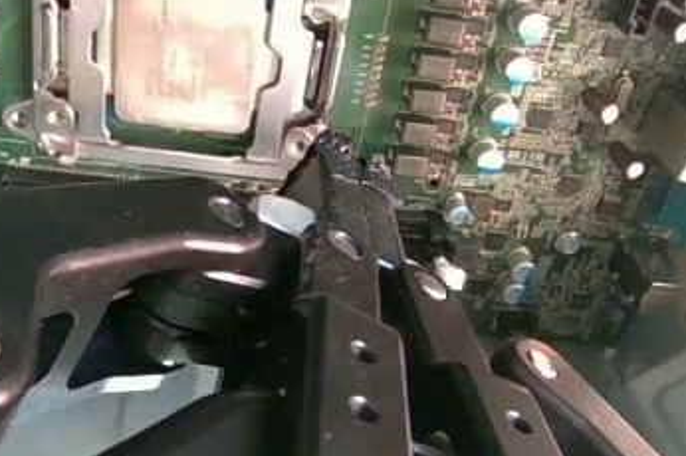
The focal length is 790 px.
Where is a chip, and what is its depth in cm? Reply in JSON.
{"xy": [193, 68], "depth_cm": 21.4}
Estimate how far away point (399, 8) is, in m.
0.215
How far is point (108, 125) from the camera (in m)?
0.225
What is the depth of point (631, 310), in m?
0.260
